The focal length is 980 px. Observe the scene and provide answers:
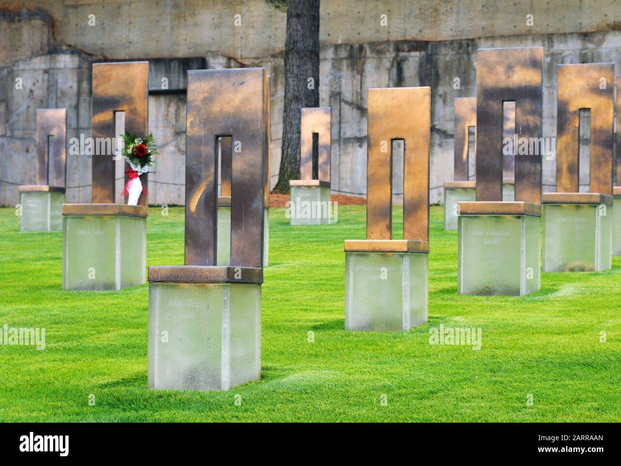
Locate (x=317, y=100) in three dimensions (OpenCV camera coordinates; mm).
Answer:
(192, -3621, 26672)

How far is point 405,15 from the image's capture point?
99.8 feet

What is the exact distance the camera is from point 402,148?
29.0 meters

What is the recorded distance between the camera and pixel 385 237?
413 inches

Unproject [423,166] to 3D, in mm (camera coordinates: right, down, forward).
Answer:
(1212, -712, 10530)

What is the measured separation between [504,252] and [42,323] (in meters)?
5.51

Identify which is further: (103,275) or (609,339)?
(103,275)

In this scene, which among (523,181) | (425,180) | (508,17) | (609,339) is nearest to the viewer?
(609,339)

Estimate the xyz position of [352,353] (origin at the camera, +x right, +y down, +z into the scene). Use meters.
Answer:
(0.37, 1.07, 8.75)

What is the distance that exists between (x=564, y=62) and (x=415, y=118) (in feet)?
64.8

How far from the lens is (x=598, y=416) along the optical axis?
647cm

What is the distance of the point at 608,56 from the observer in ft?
93.2

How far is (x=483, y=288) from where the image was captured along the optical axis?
39.5ft

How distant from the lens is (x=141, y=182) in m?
14.7

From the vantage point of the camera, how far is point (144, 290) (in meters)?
13.0

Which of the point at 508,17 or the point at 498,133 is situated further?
the point at 508,17

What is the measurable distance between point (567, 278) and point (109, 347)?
22.6ft

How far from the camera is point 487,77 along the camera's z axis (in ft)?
40.5

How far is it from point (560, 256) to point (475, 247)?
262 centimetres

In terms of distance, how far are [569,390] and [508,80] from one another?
5.97 metres

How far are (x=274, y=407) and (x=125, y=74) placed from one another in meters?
8.04
